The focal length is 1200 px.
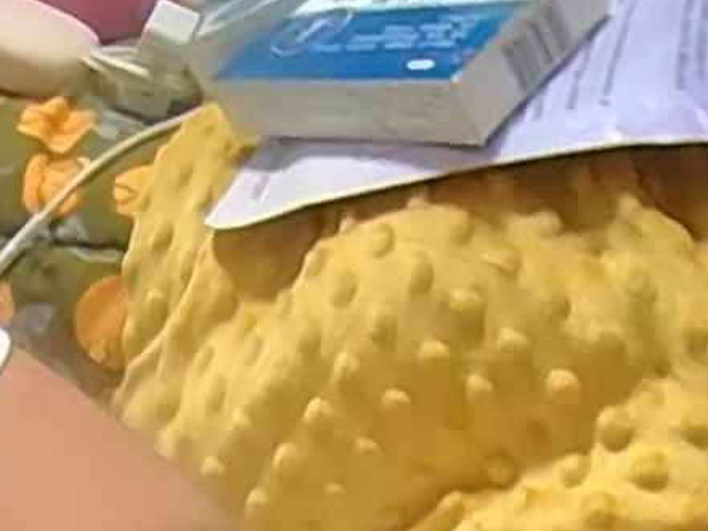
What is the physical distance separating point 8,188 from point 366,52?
190mm

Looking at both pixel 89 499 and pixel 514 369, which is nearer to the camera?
pixel 89 499

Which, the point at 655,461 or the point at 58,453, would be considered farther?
the point at 655,461

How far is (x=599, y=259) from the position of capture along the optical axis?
0.370 m

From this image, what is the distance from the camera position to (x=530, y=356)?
0.373 meters

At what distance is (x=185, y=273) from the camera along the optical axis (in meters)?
0.459

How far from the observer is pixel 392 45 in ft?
1.370

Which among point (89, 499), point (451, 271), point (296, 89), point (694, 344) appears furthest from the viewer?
point (296, 89)

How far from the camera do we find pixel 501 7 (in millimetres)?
403

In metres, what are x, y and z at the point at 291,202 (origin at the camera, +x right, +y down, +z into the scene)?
(-0.023, -0.023, 0.430)

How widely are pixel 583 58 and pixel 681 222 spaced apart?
7.1 centimetres

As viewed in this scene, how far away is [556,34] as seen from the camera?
40.1 centimetres

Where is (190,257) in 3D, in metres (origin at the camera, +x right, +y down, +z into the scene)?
(-0.062, -0.003, 0.457)

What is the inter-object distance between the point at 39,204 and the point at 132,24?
4.85 inches

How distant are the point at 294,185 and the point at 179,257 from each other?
0.186 feet

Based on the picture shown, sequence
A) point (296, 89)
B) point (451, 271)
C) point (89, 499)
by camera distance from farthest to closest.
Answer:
point (296, 89) > point (451, 271) > point (89, 499)

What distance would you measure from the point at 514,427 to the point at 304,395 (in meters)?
0.071

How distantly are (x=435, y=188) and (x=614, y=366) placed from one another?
8.3cm

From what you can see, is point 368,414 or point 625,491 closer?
point 625,491

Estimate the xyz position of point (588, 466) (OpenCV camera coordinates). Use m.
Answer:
(0.071, 0.060, 0.364)

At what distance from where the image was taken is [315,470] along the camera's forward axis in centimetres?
40.5

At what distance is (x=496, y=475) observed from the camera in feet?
1.278

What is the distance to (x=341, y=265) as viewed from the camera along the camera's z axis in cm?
40.6
